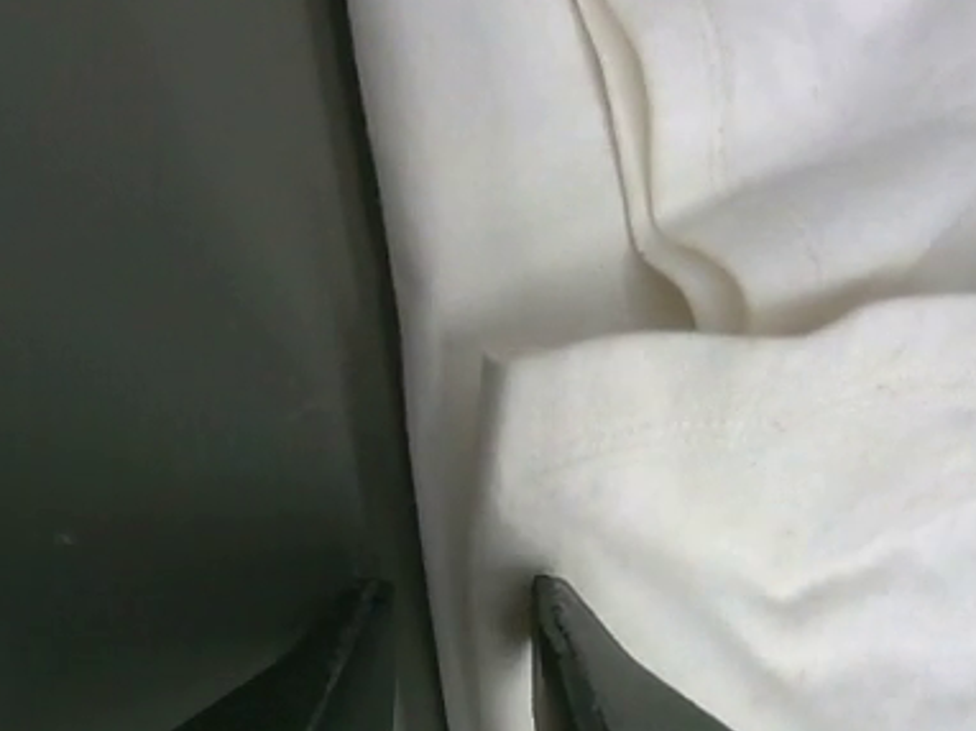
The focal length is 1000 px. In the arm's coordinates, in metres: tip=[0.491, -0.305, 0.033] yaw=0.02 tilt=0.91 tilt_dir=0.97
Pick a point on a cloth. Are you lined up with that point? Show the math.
Cloth: pixel (749, 146)
Spot straight below the gripper: (458, 602)
Error right in the image: about 0.052 m
Error up in the image: about 0.069 m
Image right, in the arm's axes = (cos(yaw), sin(yaw)) = (cos(0.02), sin(0.02)) = (1.000, 0.020)
Image up, in the arm's axes = (-sin(yaw), cos(yaw)) = (-0.020, 1.000)
Move = error right * image right + error up * image up = 0.052 * (1.000, 0.020) + 0.069 * (-0.020, 1.000) = (0.051, 0.070) m
Goal = tip + move = (0.491, -0.305) + (0.051, 0.070) = (0.542, -0.235) m
Length of the move = sqrt(0.051^2 + 0.070^2) = 0.087 m
Lined up (within 0.02 m)? 0.087 >= 0.02, so no
